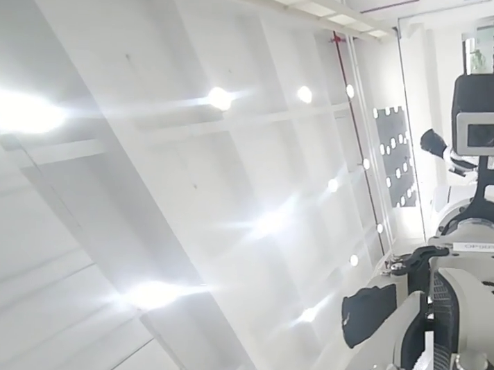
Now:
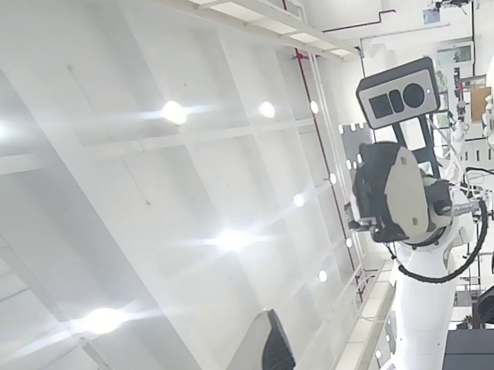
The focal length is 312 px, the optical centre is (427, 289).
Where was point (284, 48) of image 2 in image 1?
[323, 31]
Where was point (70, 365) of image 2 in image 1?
[129, 334]
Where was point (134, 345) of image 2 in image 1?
[184, 319]
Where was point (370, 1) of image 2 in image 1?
out of view
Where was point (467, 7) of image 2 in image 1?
out of view
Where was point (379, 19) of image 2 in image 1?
out of view
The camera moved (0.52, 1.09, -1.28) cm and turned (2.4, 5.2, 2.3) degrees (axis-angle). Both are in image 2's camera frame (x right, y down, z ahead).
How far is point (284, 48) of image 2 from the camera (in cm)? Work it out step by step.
Match in image 1: (323, 31)
Lens distortion: small
Corrected for the turn = (323, 31) rotated by (-2.4, -5.2, -2.3) degrees = (284, 48)
Shift in x = 284 − 284 = 0 px, too small to triangulate
Estimated depth ≈ 609.9 cm
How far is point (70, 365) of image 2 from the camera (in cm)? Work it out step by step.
Match in image 1: (129, 334)
Lens distortion: small
Corrected for the turn = (129, 334) rotated by (-2.4, -5.2, -2.3) degrees = (69, 367)
Shift in y = 367 − 365 = 2 px, too small to triangulate
Estimated depth ≈ 346.7 cm
